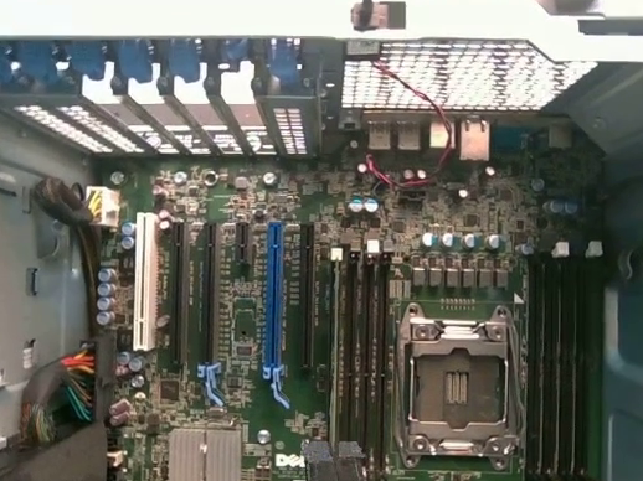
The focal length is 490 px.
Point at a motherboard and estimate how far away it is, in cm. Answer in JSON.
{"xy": [294, 303], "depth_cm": 31.5}
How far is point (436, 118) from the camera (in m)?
0.284
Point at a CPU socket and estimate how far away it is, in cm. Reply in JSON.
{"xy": [457, 398], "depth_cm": 30.7}
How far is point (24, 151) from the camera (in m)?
0.251
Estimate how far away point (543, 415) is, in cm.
30.5
